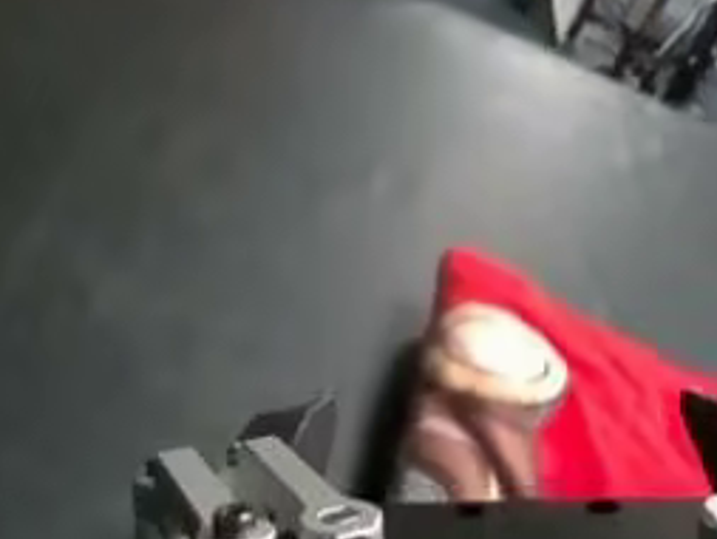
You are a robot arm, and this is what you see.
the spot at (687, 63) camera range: 218 cm
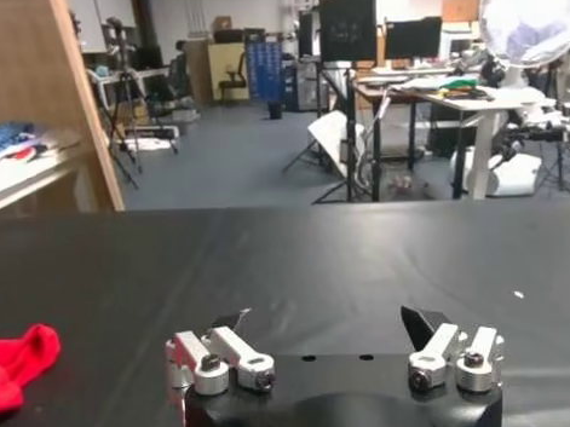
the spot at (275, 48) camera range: 678 cm
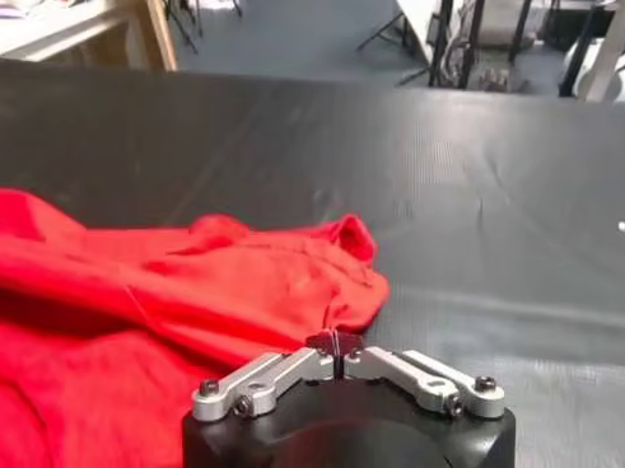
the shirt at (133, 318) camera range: 23 cm
